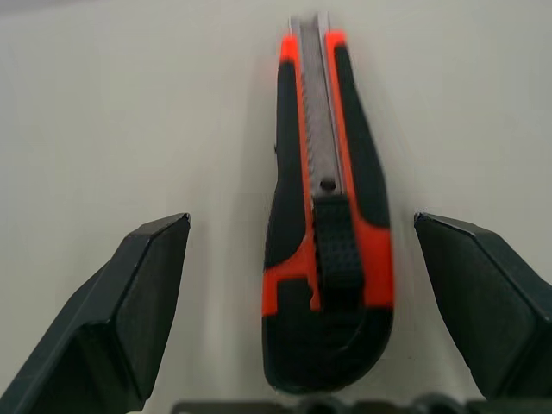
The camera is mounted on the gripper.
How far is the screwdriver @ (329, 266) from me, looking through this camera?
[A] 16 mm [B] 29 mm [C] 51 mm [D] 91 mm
[D] 91 mm
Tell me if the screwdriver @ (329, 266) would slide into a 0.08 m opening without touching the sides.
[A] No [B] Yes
[B] Yes
